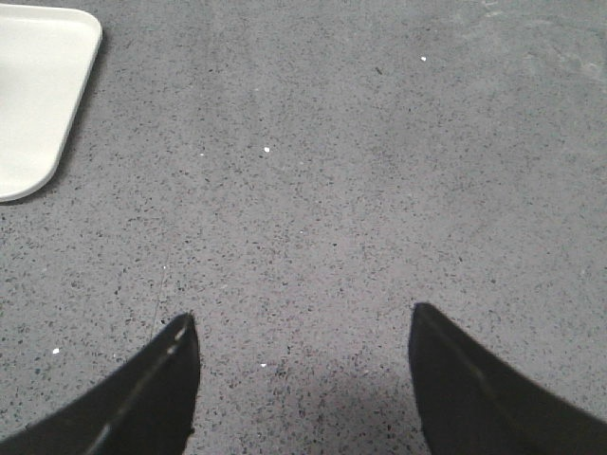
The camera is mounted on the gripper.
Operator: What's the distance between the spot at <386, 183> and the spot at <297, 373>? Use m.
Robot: 0.171 meters
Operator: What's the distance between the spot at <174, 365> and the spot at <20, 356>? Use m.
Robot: 0.246 meters
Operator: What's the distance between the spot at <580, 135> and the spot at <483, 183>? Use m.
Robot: 0.125 meters
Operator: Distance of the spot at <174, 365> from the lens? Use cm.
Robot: 9.1 centimeters
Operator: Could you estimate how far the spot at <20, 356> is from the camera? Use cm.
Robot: 28.3 centimeters
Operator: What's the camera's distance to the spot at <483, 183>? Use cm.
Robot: 39.4 centimeters
